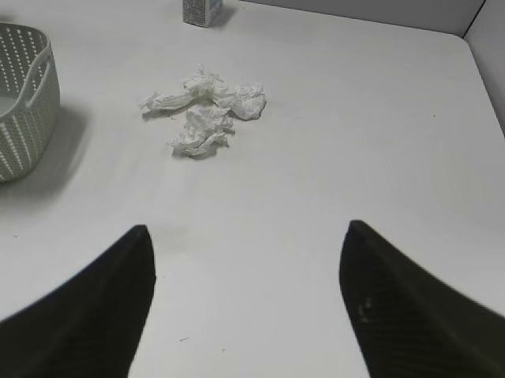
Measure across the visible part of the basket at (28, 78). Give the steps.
Real size ≈ 13.7 cm
Edge pixels: (29, 27), (29, 171)
Size in pixels = 171 - 27 = 144 px
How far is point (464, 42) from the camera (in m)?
0.598
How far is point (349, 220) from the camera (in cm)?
36.9
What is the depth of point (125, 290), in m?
0.095
